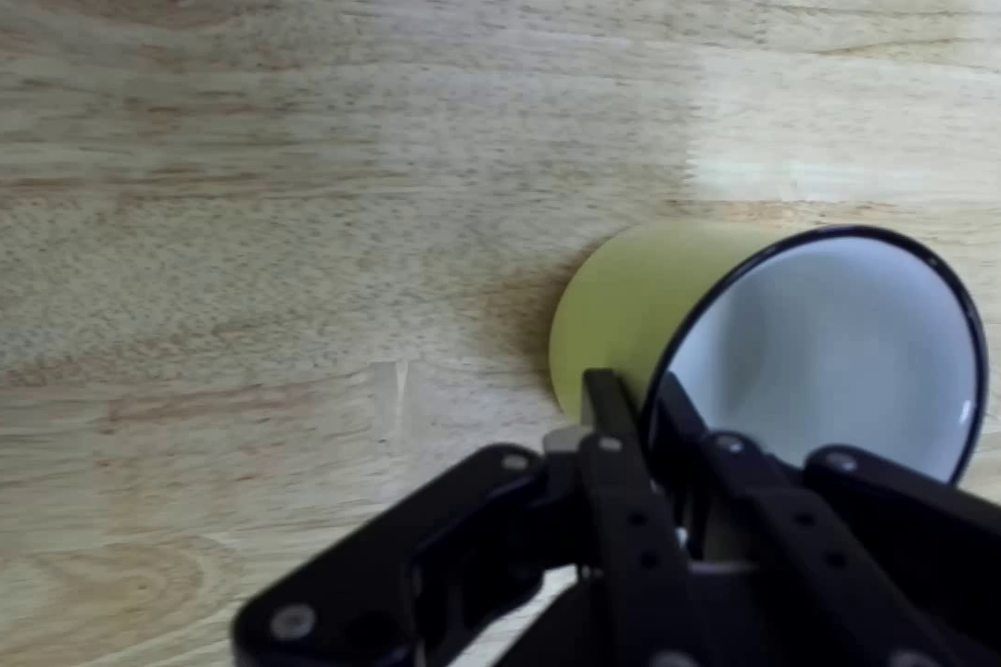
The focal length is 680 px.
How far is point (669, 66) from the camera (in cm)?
22.3
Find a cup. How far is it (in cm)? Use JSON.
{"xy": [810, 327], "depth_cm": 22.6}
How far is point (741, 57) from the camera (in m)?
0.23
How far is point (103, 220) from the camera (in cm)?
18.4
